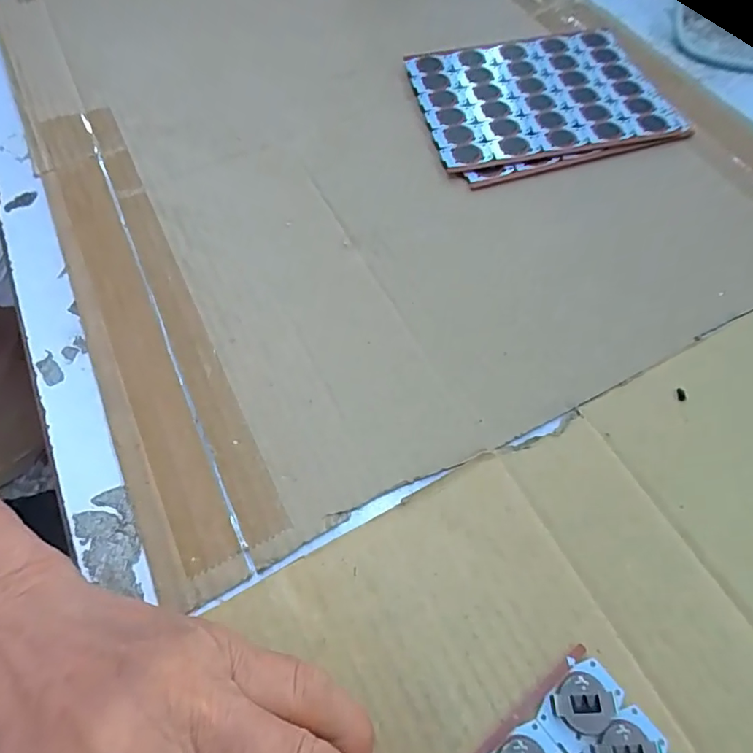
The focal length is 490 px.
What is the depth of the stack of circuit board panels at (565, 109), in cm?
32.7
